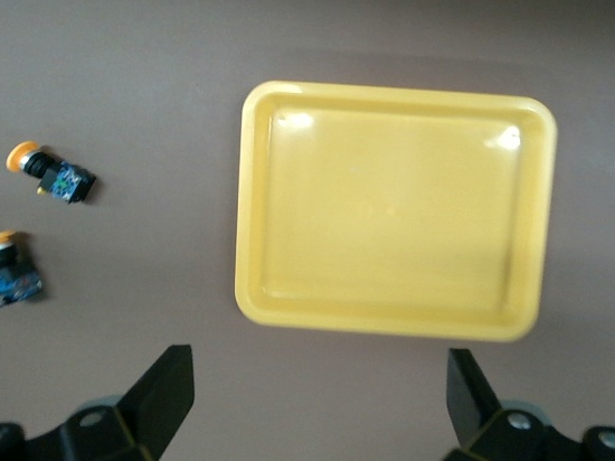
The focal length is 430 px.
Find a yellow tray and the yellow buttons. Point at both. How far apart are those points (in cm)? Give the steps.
Yellow tray: at (395, 209), depth: about 49.4 cm
Yellow buttons: at (13, 271), depth: about 48.2 cm
Gap in the image plane: about 43.5 cm
Depth gap = 49.4 - 48.2 = 1.2 cm
Straight-line distance = sqrt(gap in the image plane^2 + depth gap^2) = sqrt(43.5^2 + 1.2^2) = 43.5 cm
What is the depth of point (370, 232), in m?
0.50
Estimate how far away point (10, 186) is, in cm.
50.1
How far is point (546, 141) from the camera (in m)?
0.46
